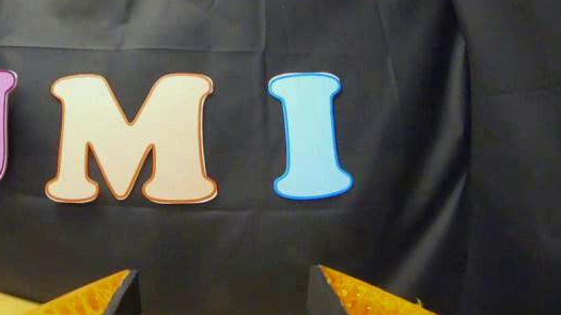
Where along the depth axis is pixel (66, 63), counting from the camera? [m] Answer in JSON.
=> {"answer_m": 0.642}
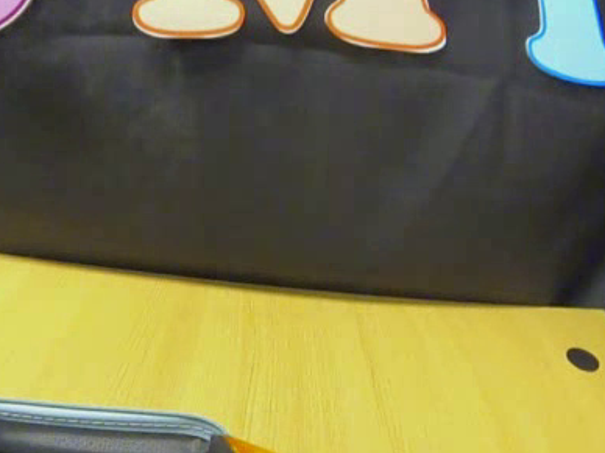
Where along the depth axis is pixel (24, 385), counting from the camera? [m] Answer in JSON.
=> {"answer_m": 0.395}
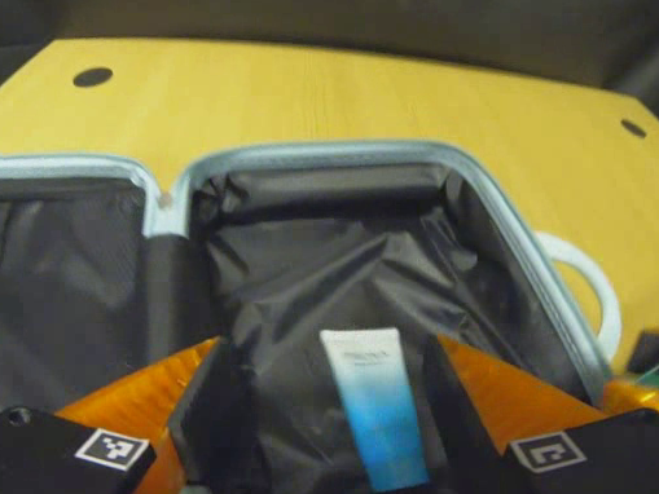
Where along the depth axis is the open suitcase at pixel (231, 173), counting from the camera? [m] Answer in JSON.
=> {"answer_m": 0.278}
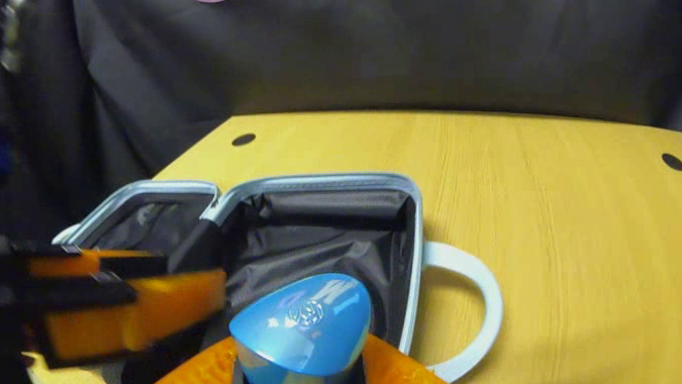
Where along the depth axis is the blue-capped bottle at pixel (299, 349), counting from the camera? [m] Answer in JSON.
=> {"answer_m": 0.080}
